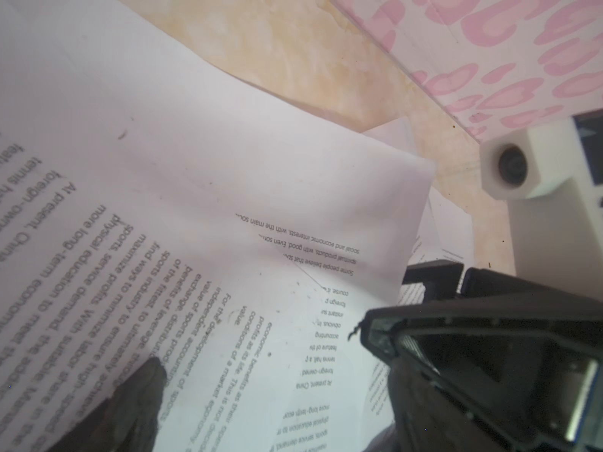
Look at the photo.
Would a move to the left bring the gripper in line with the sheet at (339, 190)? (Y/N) N
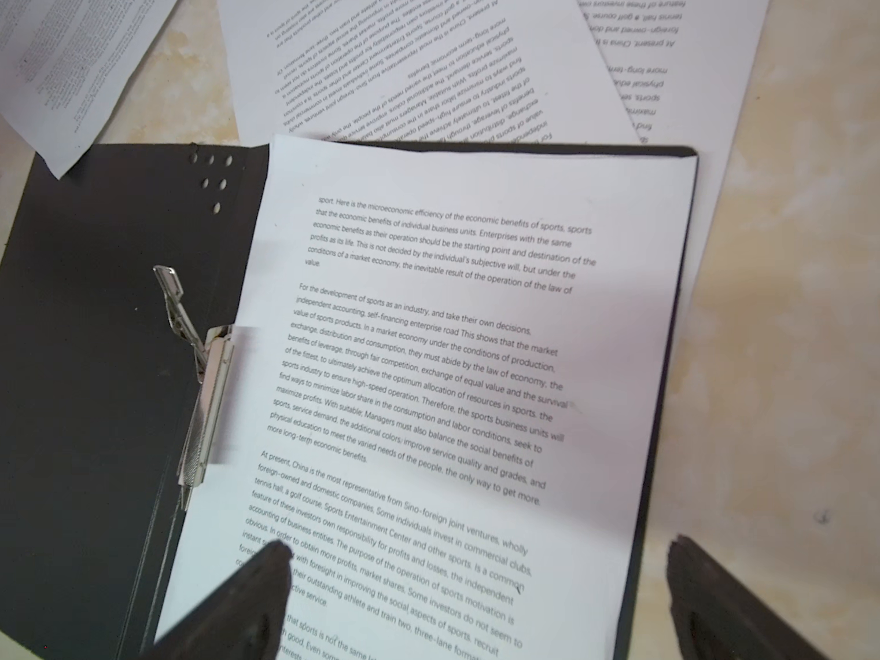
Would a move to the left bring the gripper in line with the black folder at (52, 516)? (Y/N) Y
